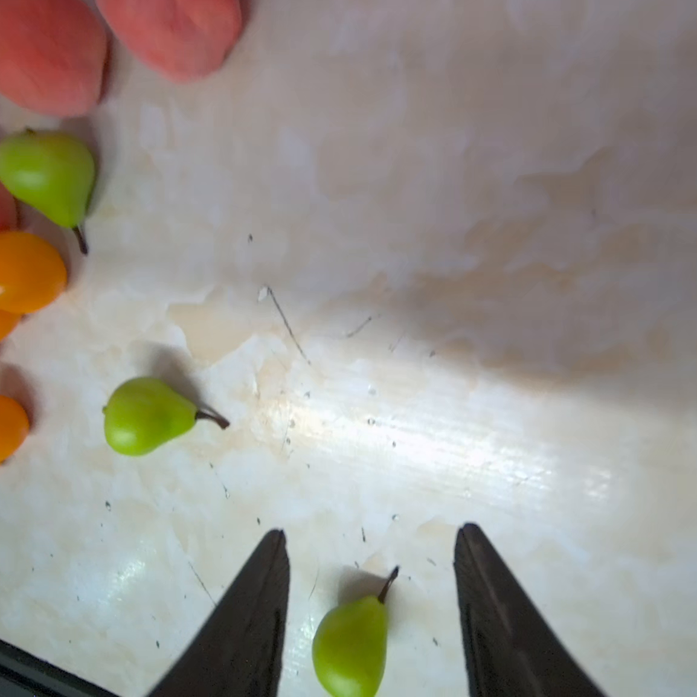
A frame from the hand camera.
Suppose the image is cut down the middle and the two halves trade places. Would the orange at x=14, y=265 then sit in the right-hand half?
Yes

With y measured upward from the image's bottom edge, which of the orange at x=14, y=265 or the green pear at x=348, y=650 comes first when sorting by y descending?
The orange

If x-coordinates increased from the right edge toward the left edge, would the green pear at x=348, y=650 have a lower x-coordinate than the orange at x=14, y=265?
Yes

